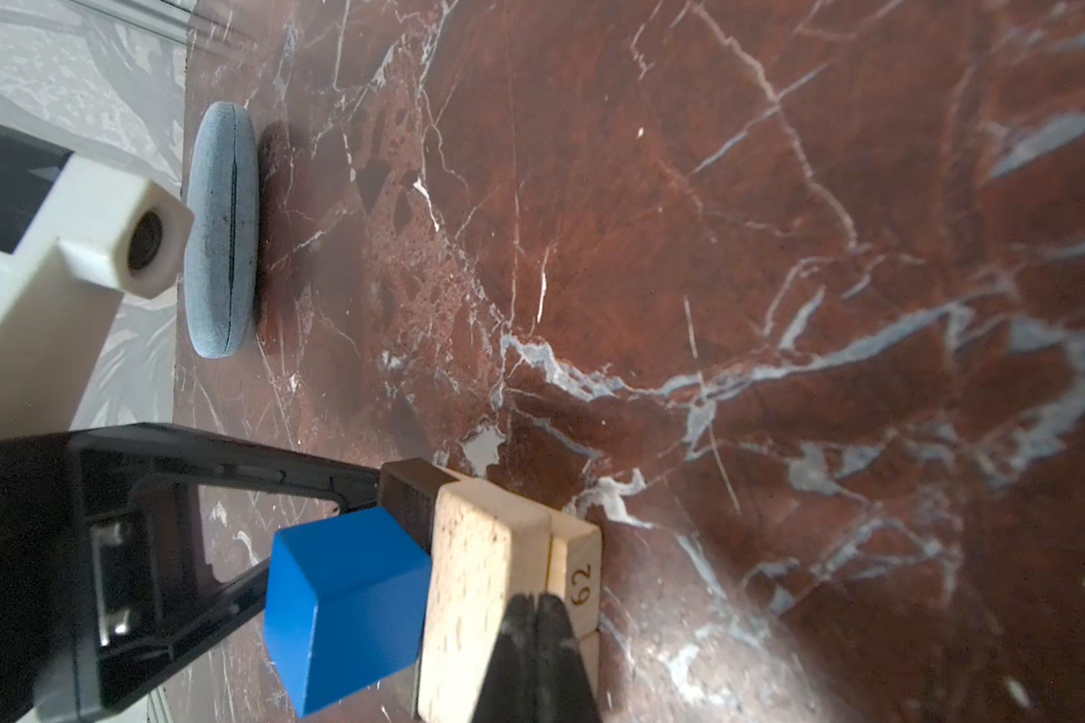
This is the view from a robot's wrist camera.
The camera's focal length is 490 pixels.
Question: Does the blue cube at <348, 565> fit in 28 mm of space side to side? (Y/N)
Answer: N.

